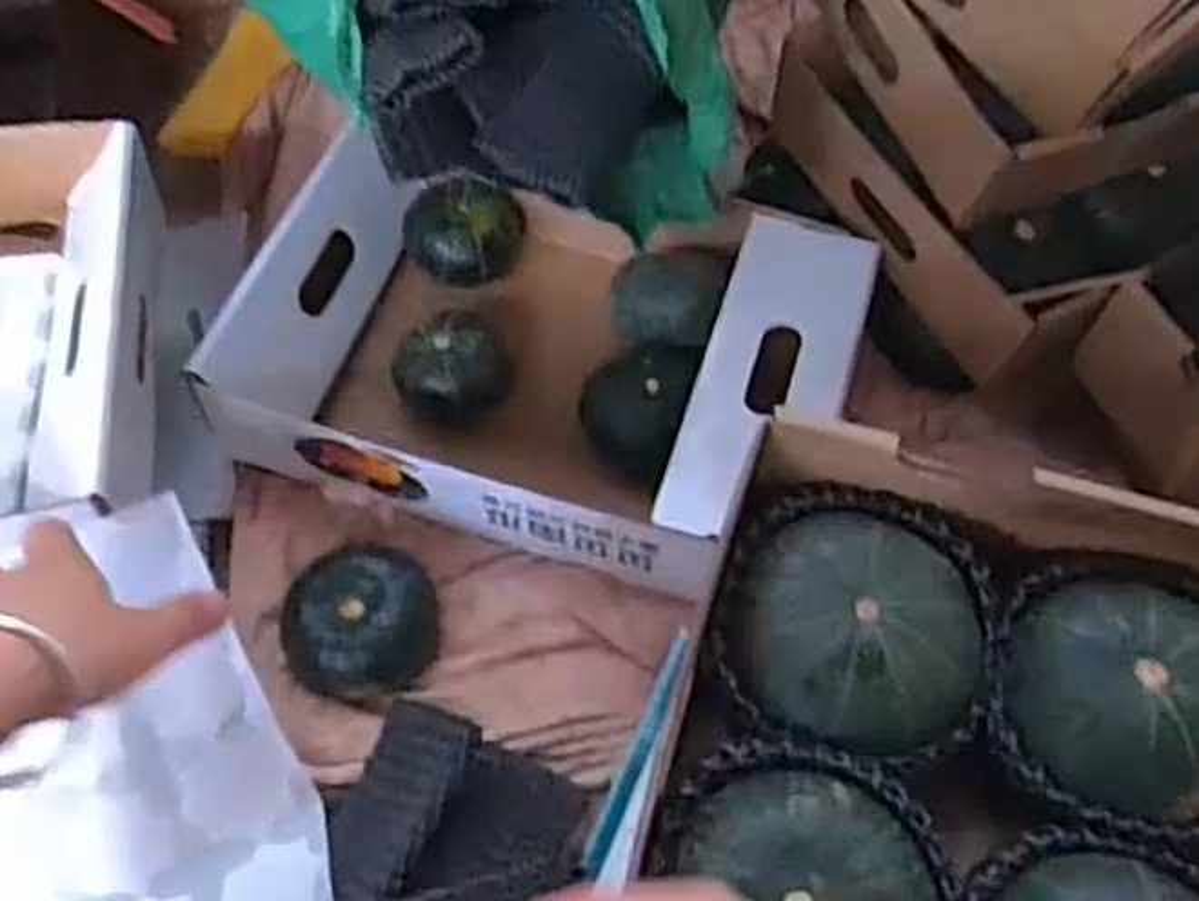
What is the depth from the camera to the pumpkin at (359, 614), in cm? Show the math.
Edge pixels: (361, 543), (361, 706)
Physical span parallel to the image plane ~ 9.6 cm
Span in pixels = 706 - 543 = 163 px
Focal length ~ 1120 px
Depth = focal length * physical span / span in pixels = 1120 * 9.6 / 163 = 66.0 cm
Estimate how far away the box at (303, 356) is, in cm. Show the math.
Edge pixels: (261, 247), (834, 417)
Physical span parallel to the image plane ~ 40.0 cm
Span in pixels = sqrt((834 - 261)**2 + (417 - 247)**2) = 598 px
Depth = focal length * physical span / span in pixels = 1120 * 40.0 / 598 = 74.9 cm
